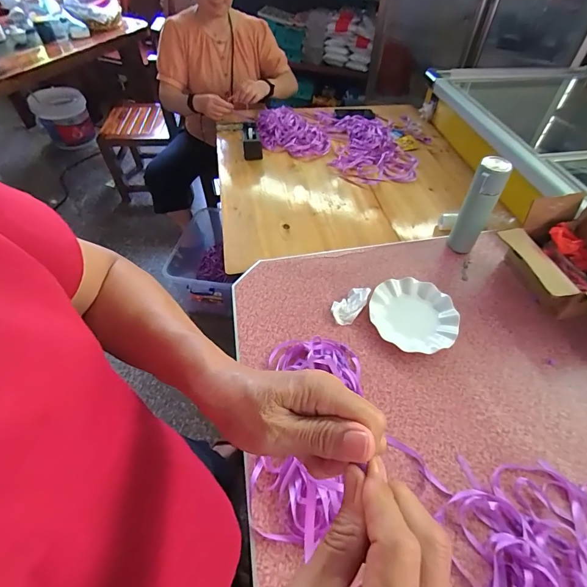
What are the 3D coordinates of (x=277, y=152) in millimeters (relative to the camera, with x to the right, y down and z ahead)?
(-52, -496, 1184)

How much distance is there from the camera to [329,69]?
225.5 cm

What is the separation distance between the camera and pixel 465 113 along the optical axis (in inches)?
42.85

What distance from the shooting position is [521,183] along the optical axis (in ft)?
3.071

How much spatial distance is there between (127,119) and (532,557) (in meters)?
2.359

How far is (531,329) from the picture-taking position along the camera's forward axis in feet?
2.286

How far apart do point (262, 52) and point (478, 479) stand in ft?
5.273

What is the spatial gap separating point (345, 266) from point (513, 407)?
0.444 meters

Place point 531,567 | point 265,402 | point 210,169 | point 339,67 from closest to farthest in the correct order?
1. point 265,402
2. point 531,567
3. point 210,169
4. point 339,67

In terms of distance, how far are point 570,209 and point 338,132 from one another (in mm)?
844

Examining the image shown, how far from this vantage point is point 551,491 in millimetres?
529

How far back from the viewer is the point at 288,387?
0.751ft

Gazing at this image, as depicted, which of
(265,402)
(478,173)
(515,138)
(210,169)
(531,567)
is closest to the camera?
(265,402)

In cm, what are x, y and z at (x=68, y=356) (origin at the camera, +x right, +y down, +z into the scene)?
(-12.8, 3.4, 21.6)

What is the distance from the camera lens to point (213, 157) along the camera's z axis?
1622mm

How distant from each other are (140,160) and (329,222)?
1735mm

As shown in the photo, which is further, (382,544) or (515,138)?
(515,138)

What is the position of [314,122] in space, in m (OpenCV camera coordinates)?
(0.088, -0.689, 1.333)

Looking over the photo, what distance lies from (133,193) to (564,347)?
2.159 metres

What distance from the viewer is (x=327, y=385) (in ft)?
0.740

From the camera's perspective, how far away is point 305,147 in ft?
3.871

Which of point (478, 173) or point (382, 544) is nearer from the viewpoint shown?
point (382, 544)

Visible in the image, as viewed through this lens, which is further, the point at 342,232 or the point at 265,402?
the point at 342,232
